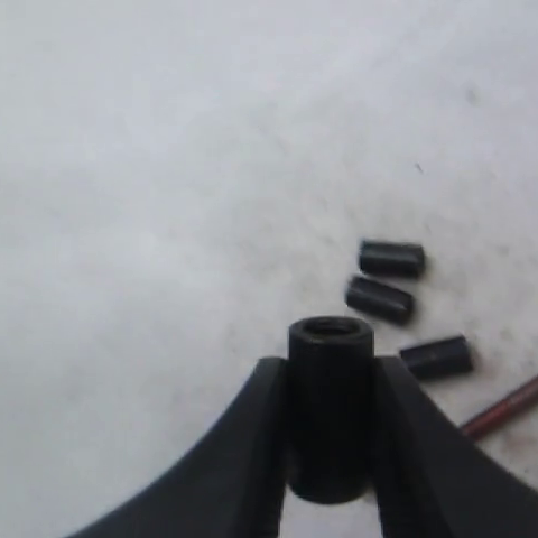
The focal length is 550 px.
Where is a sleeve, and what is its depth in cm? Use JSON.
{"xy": [331, 433], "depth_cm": 10.8}
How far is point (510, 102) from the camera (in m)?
0.320
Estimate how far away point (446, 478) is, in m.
0.073
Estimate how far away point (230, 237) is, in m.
0.346
